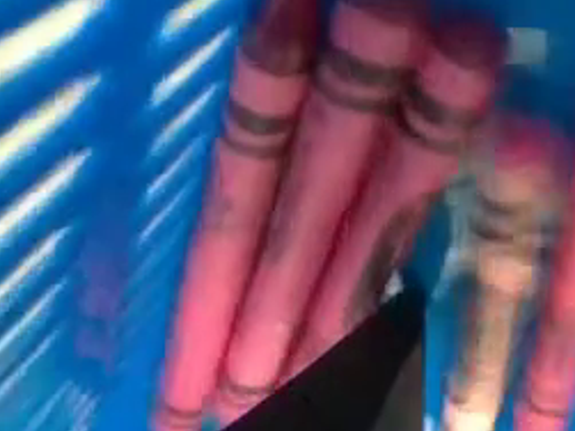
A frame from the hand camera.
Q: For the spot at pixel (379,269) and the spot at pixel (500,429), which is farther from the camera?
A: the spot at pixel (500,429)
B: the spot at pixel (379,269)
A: A
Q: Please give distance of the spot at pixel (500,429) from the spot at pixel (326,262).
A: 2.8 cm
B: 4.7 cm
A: B
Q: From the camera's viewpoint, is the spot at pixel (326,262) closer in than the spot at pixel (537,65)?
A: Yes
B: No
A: B
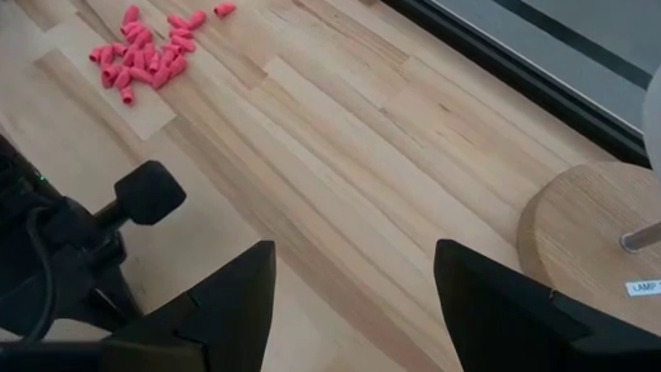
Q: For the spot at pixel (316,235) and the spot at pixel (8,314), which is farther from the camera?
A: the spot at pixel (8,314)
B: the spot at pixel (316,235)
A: B
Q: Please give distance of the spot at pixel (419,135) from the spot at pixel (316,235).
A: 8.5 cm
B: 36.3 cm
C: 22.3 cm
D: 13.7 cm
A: D
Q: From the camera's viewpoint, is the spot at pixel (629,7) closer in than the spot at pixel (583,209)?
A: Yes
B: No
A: B
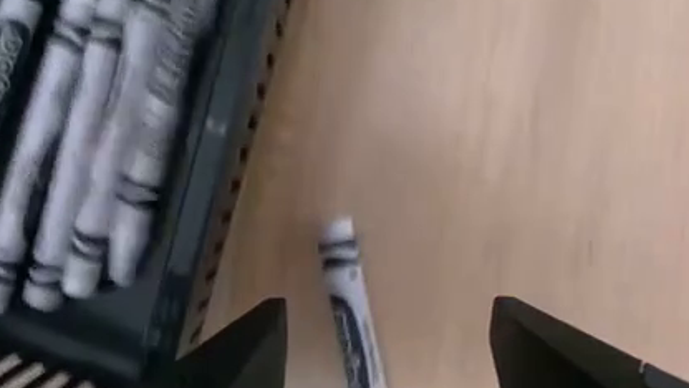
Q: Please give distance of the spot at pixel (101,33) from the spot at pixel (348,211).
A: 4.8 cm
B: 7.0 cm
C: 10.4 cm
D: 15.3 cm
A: B
